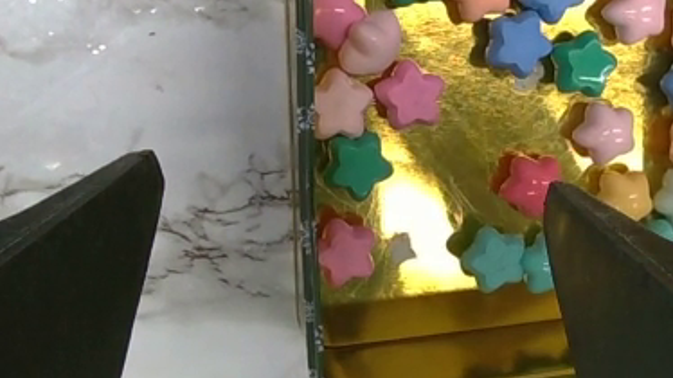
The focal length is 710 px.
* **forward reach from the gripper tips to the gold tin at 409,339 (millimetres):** 23
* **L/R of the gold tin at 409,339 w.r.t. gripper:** right
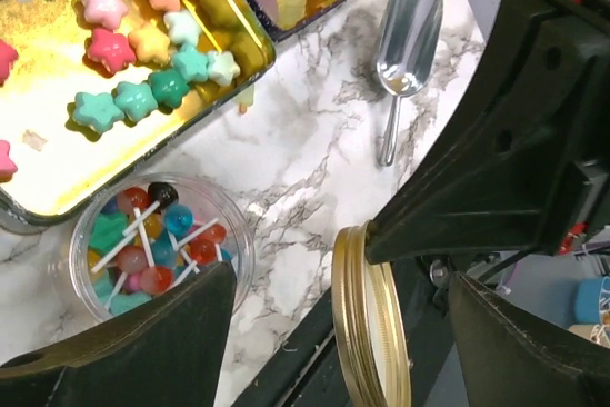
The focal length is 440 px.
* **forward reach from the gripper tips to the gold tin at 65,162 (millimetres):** 92
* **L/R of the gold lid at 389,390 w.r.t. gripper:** right
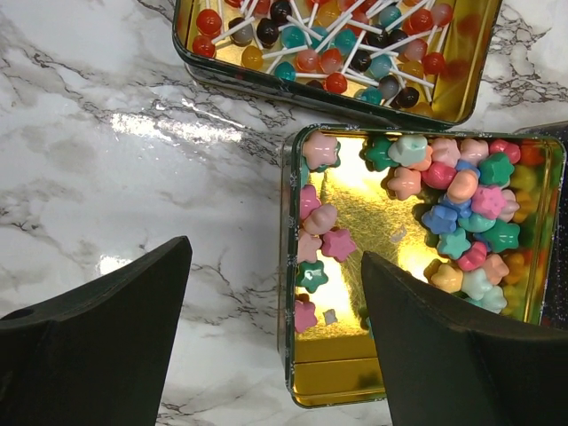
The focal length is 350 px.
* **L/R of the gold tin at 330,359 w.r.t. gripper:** right
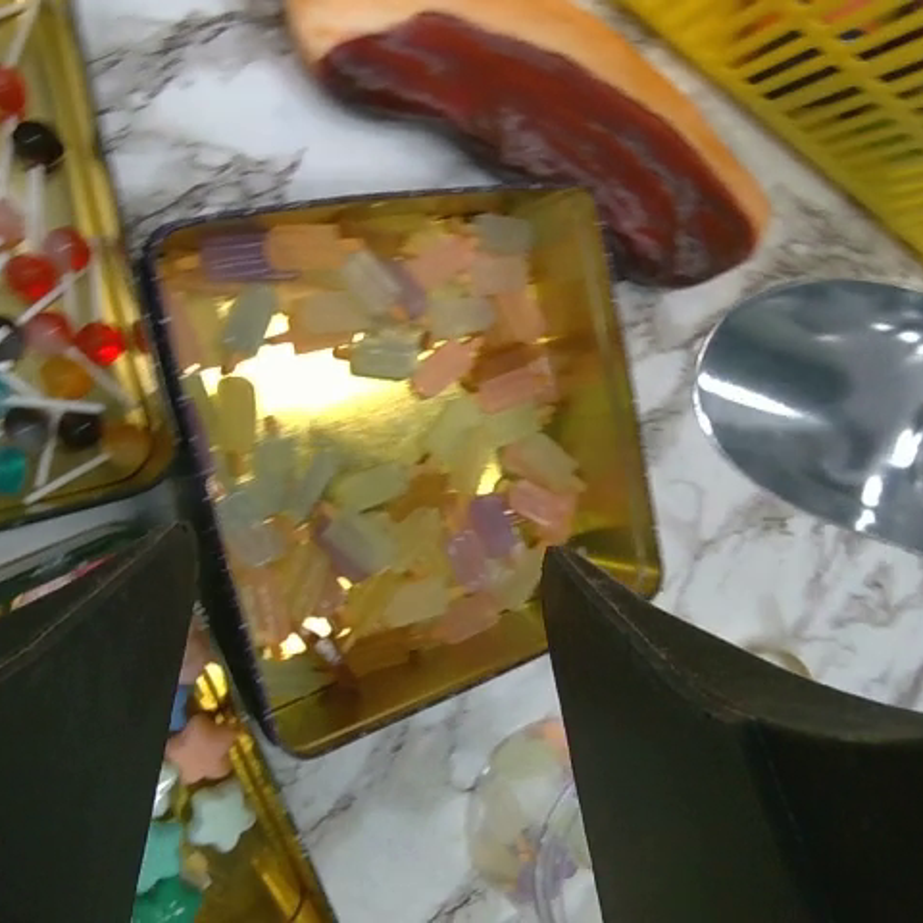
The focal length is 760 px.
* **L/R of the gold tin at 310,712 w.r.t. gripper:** left
